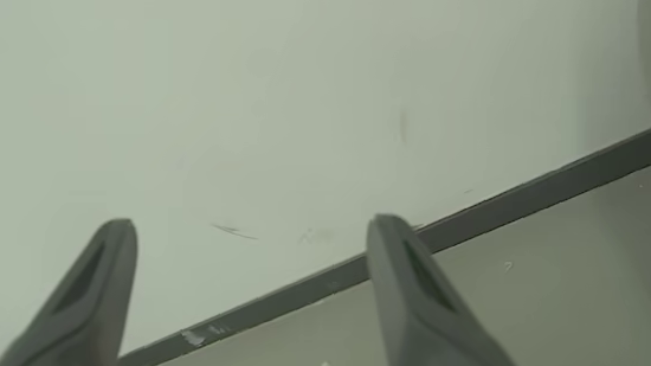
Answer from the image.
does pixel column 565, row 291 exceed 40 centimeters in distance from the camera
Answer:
yes
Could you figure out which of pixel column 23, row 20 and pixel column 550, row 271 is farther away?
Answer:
pixel column 550, row 271
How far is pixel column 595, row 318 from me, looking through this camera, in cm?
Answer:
59.2
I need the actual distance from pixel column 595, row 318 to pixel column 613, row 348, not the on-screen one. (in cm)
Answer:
3.5
